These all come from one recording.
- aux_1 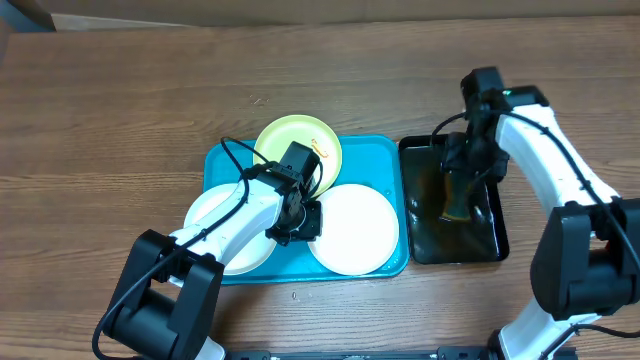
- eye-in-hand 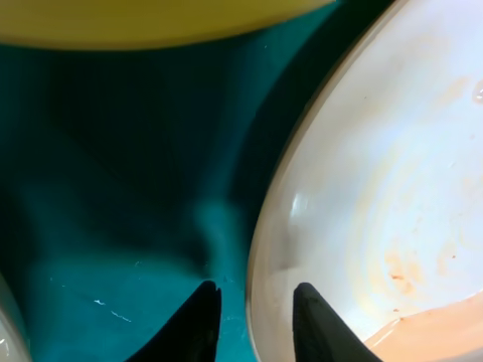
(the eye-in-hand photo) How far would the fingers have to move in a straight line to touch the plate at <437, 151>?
About 2.7 inches.
